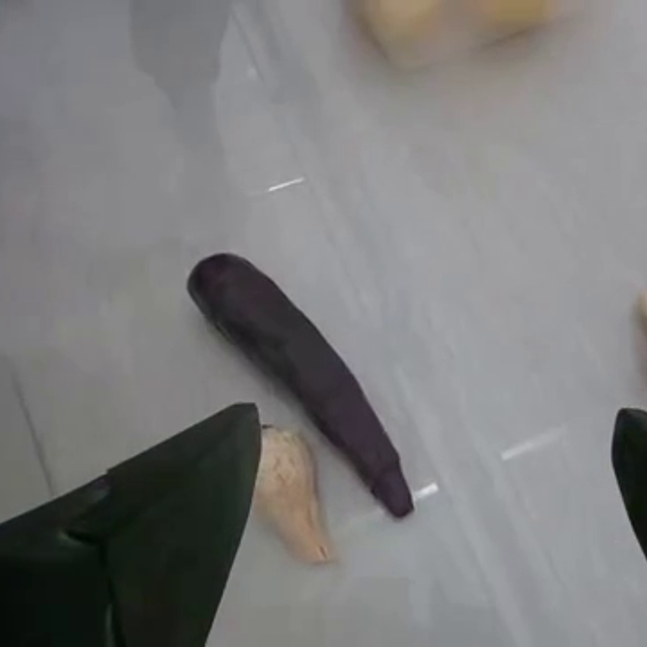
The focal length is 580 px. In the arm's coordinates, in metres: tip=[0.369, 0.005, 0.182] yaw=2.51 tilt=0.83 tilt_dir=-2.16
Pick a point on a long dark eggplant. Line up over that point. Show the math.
Long dark eggplant: at (297, 380)
Going straight down, the gripper lands at: (427, 545)
Offset right in the image ≈ -0.062 m
Offset up in the image ≈ 0.073 m
Image right, in the arm's axes = (cos(yaw), sin(yaw)) = (cos(2.51), sin(2.51)) = (-0.807, 0.590)
Image up, in the arm's axes = (-sin(yaw), cos(yaw)) = (-0.590, -0.807)
Move = offset right · image right + offset up · image up = -0.062 · (-0.807, 0.590) + 0.073 · (-0.590, -0.807) = (0.007, -0.095) m
Target = tip + move = (0.369, 0.005) + (0.007, -0.095) = (0.376, -0.090) m
Length of the move = √(0.007² + (-0.095)²) = 0.095 m
Lined up already (within 0.02 m)? 0.095 ≥ 0.02, so no
